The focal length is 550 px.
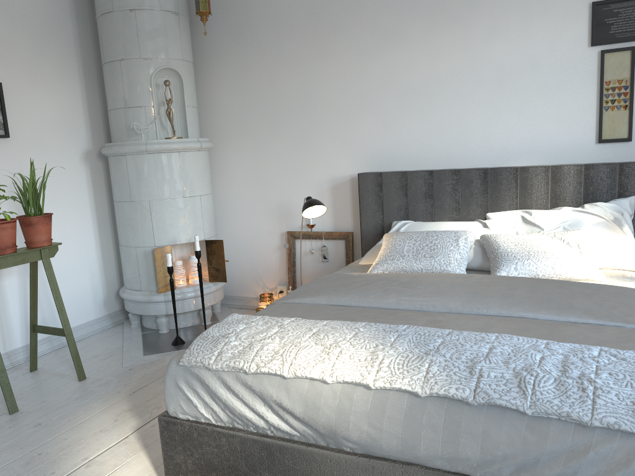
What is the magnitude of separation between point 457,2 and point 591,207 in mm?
1457

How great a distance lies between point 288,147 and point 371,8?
1.08 meters

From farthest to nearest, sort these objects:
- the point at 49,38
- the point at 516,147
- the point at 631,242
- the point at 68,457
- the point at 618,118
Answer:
the point at 49,38
the point at 516,147
the point at 618,118
the point at 631,242
the point at 68,457

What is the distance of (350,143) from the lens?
379 centimetres

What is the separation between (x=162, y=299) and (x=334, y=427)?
8.10ft

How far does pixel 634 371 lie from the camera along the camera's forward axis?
1.43 meters

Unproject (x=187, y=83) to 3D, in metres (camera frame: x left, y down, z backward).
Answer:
(0.90, -1.14, -3.82)

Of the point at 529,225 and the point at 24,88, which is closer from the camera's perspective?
the point at 529,225

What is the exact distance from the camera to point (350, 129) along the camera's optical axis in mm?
3766

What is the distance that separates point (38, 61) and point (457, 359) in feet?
11.1

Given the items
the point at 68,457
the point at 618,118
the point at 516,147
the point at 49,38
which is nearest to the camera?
the point at 68,457

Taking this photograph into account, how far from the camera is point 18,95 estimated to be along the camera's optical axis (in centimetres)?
347

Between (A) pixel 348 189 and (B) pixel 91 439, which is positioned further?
(A) pixel 348 189

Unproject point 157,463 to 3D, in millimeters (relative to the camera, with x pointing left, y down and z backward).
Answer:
(650, 876, -2238)

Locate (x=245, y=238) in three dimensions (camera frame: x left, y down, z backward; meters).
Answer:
(0.56, -0.07, -4.32)

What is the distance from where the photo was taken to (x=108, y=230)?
4.15m

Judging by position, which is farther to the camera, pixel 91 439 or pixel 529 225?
pixel 529 225

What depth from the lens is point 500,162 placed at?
3376mm

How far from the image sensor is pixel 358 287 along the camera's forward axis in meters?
2.47

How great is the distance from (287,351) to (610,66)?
2.50 meters

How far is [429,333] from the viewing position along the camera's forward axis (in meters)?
1.77

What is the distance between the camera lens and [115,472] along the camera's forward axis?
219 centimetres

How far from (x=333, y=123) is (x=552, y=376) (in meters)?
2.69
